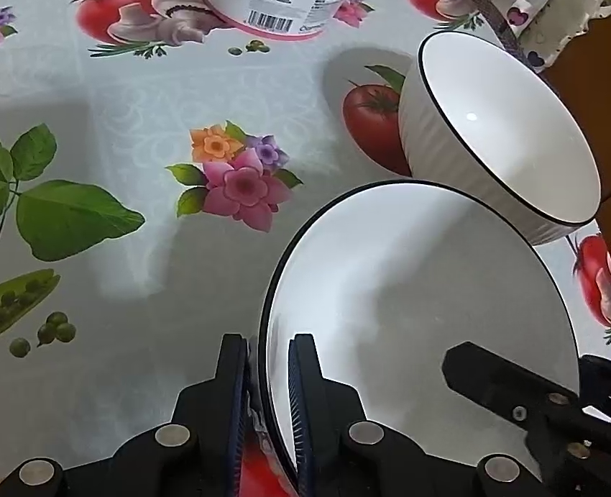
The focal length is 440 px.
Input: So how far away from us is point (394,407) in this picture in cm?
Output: Roughly 16.0 centimeters from the viewpoint.
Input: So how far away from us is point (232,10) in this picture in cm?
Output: Roughly 22.9 centimeters from the viewpoint.
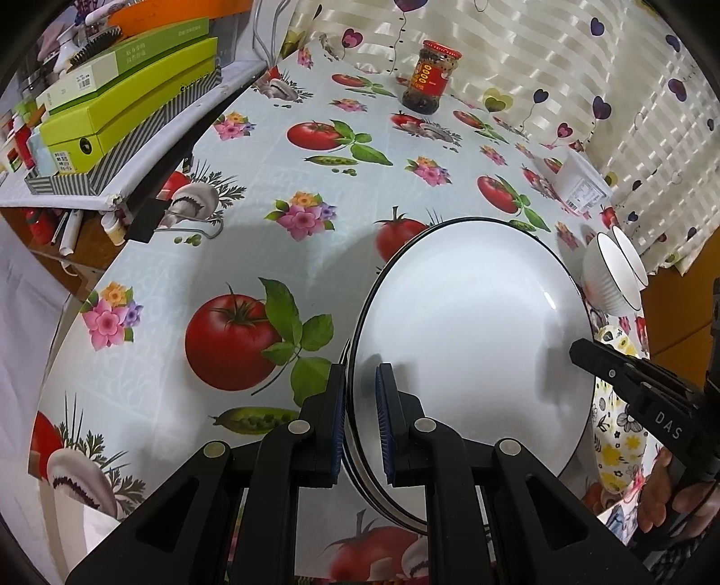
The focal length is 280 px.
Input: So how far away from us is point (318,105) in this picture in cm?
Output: Roughly 32.6 centimeters from the viewpoint.
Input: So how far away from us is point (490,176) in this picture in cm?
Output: Roughly 33.7 centimeters from the viewpoint.
